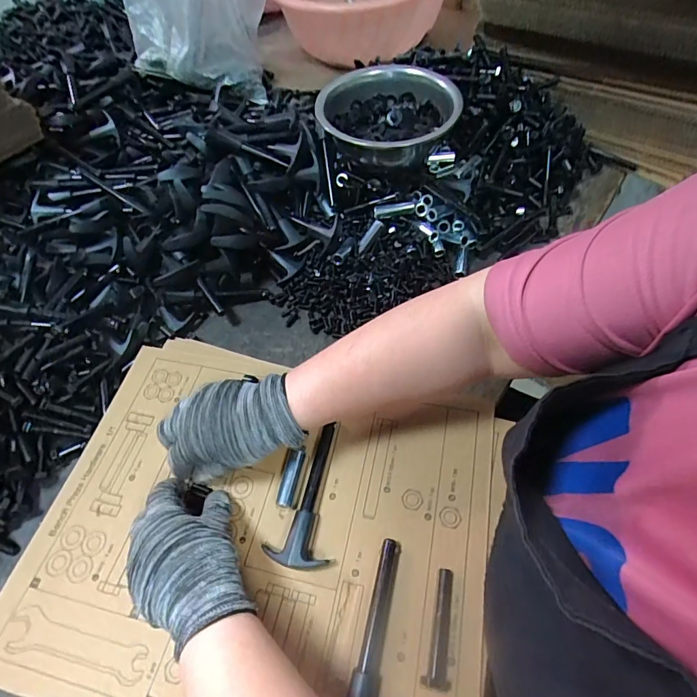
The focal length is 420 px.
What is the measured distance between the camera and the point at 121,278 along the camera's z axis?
0.55m

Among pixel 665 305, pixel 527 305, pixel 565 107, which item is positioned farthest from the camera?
pixel 565 107

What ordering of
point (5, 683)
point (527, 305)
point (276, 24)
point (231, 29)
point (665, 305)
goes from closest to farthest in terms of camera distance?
point (665, 305)
point (527, 305)
point (5, 683)
point (231, 29)
point (276, 24)

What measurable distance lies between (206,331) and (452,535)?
1.178 feet

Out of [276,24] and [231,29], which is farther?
[276,24]

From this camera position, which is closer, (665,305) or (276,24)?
(665,305)

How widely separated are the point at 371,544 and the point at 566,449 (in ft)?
0.60

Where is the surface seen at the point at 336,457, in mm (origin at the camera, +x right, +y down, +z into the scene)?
(-11, 101, 392)

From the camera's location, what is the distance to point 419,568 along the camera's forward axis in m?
0.34

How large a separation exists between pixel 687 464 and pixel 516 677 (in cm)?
13.1

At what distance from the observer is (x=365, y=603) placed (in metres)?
0.32

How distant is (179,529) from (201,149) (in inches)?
18.84

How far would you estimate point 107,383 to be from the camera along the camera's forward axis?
1.542ft

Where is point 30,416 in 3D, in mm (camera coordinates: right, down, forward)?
(-320, 69, 426)

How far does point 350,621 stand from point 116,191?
635 millimetres

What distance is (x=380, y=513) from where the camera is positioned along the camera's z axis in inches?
14.22

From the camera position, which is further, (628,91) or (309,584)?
(628,91)

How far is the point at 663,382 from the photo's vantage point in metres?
0.20

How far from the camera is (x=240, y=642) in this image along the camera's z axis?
25.1 cm

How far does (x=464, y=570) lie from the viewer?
0.33m

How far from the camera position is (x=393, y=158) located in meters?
0.52

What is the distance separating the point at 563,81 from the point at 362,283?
0.44m

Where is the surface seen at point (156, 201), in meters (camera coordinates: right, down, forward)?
(-0.275, -0.212, 0.607)
